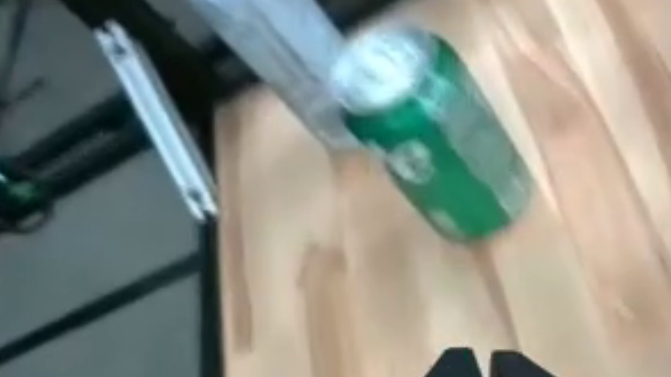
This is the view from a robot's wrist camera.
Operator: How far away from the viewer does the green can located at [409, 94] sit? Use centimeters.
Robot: Approximately 33.3 cm
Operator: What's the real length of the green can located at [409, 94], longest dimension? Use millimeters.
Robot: Approximately 128 mm
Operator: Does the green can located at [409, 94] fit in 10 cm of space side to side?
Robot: Yes
